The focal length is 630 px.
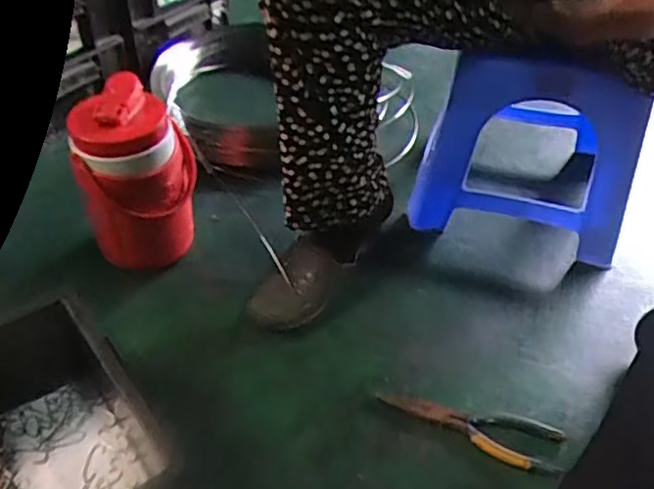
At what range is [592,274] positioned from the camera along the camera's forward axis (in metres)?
0.816

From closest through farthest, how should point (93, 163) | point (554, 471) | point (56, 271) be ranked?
point (554, 471) < point (93, 163) < point (56, 271)

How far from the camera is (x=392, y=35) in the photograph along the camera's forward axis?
2.046ft

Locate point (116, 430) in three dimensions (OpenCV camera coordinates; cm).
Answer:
(-21.3, 18.9, 64.4)

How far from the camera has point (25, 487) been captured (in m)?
0.603

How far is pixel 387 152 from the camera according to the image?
109.5 centimetres

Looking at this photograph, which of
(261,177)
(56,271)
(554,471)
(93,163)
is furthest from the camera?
(261,177)

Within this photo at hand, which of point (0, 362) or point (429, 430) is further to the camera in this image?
point (0, 362)

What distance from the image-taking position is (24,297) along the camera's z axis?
77.0 centimetres

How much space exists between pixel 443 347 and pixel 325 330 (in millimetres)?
140

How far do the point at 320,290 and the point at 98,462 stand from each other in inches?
12.22

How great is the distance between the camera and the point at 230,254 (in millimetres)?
856

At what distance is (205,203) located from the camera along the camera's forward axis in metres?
0.911

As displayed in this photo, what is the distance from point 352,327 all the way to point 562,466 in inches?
10.74

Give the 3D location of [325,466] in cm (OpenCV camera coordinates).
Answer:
(-0.1, 22.7, 64.6)

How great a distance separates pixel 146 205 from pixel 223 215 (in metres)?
0.189

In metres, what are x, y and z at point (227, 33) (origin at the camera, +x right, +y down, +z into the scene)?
(-0.191, -0.406, 1.221)

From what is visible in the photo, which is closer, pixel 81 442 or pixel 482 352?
pixel 81 442

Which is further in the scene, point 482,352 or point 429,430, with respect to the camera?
point 482,352

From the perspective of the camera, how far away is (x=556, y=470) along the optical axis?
1.995ft

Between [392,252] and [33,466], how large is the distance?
1.562 feet

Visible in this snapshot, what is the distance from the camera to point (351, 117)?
2.182 ft

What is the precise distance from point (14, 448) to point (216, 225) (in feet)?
1.242
